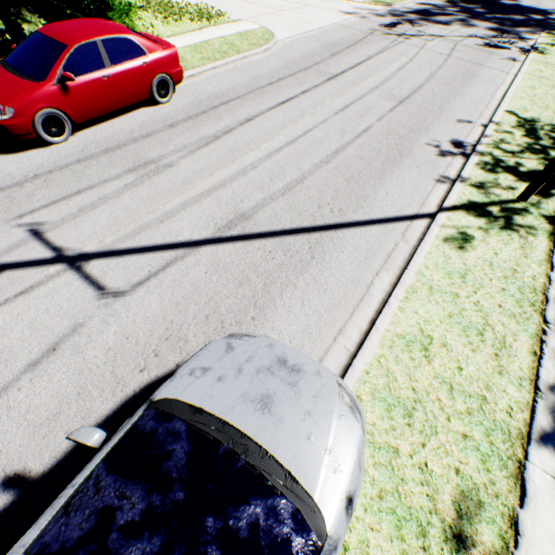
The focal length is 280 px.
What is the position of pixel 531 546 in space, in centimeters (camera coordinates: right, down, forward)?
(249, 264, 272)

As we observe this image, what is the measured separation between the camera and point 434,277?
4.68 meters

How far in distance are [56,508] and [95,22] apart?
30.8 ft

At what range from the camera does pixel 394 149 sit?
7344 mm

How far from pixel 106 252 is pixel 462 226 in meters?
6.60

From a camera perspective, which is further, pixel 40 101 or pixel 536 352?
pixel 40 101

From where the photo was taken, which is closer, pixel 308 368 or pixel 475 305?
pixel 308 368

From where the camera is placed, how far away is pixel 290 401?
2453 mm

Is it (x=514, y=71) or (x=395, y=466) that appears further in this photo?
(x=514, y=71)

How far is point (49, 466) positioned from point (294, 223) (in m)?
4.73

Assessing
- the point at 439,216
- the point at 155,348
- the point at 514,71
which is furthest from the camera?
the point at 514,71

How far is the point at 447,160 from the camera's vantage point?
7227mm

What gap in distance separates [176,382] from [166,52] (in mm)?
8624

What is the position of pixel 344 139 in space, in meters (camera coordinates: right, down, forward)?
(1.81, -3.72, 7.46)

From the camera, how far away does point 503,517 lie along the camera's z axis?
2834 mm

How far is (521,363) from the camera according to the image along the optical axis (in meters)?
3.86

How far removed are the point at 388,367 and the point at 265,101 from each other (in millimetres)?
8370

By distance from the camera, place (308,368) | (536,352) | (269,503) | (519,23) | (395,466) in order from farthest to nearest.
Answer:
(519,23) → (536,352) → (395,466) → (308,368) → (269,503)

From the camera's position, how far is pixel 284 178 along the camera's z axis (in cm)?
620

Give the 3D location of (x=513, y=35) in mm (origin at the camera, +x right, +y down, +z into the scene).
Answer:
(14064, -14425, 16516)

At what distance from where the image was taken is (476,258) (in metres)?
5.01

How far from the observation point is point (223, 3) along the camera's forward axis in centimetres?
1564

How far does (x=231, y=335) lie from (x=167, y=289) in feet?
5.40
